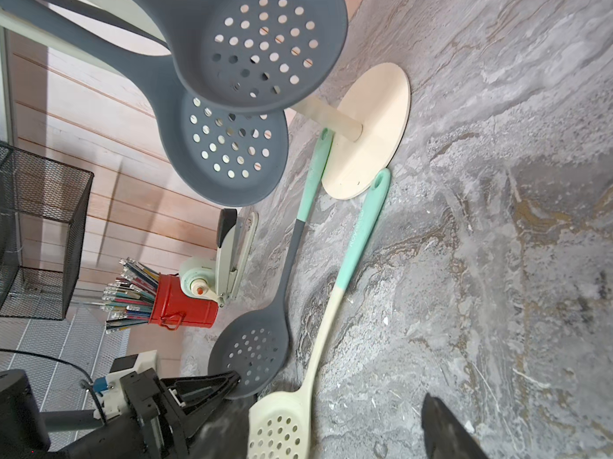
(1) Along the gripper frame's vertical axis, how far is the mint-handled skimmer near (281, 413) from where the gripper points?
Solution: 7.7 in down
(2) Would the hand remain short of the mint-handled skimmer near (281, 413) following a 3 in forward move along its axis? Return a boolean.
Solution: True
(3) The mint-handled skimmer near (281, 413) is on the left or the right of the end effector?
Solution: Left
